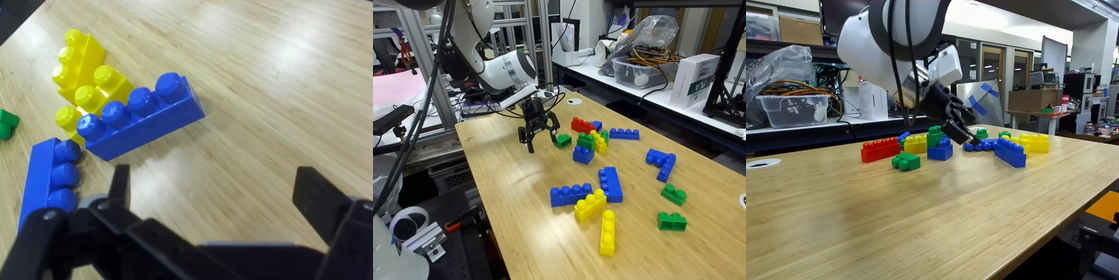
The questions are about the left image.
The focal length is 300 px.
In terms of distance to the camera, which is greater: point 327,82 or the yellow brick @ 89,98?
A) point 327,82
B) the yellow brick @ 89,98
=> B)
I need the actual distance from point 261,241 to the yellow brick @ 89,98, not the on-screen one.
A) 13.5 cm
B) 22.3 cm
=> B)
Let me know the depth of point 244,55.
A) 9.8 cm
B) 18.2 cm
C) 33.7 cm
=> C)
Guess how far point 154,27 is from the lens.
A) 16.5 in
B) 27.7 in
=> A)
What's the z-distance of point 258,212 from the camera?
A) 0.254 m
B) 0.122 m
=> A)
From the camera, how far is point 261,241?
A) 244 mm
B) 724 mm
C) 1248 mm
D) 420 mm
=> A)
